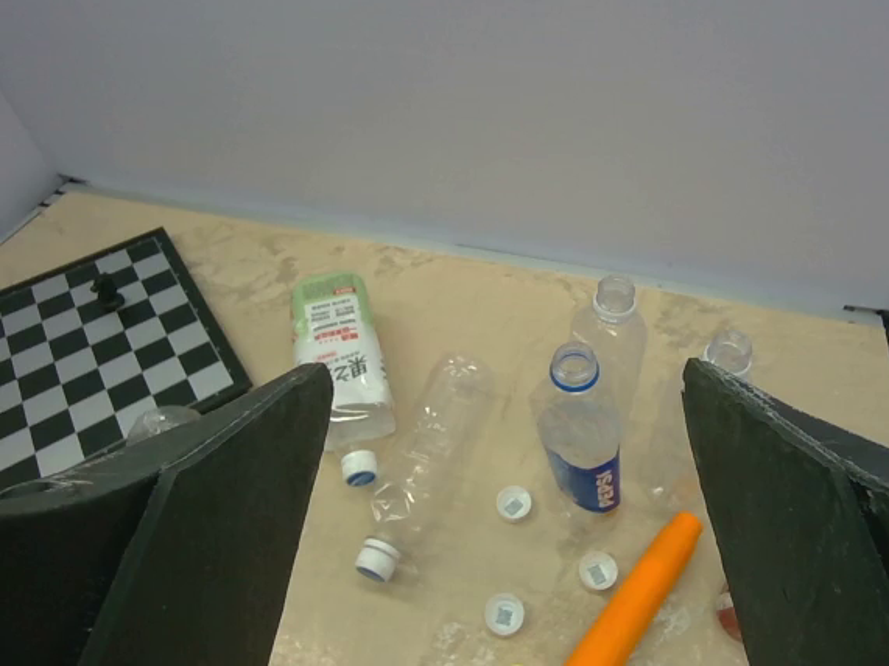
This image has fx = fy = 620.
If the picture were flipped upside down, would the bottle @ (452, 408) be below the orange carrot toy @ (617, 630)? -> yes
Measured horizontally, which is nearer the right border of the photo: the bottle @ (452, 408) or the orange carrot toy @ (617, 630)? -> the orange carrot toy
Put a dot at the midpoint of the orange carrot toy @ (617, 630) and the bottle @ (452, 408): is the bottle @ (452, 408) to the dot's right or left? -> left
